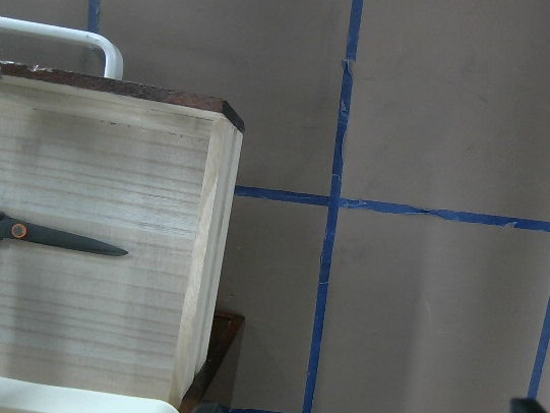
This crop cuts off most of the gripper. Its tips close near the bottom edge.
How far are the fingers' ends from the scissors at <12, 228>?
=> ~31.9 centimetres
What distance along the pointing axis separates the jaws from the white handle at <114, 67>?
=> ~17.6 centimetres
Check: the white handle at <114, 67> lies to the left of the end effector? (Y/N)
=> Y
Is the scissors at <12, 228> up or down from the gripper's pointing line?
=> up
